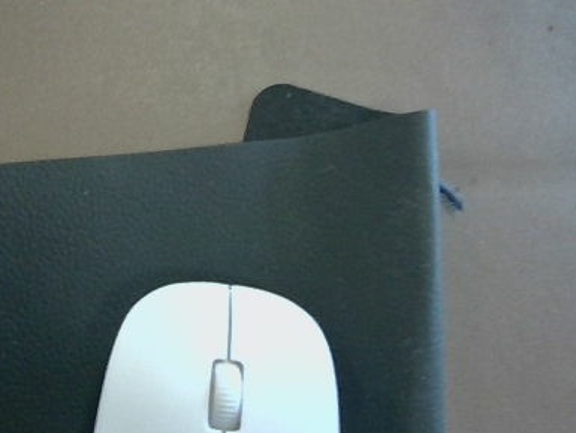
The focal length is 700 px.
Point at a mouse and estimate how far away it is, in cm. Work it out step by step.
Pixel: (219, 418)
Endpoints: (100, 398), (337, 398)
Span in pixels = 337 − 100 = 237 px
Actual span ≈ 5.6 cm
Depth = focal length × actual span ÷ span in pixels = 700 × 5.6 ÷ 237 = 16.5 cm
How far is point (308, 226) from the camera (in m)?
0.194
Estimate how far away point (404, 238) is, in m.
0.193
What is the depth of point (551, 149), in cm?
22.8
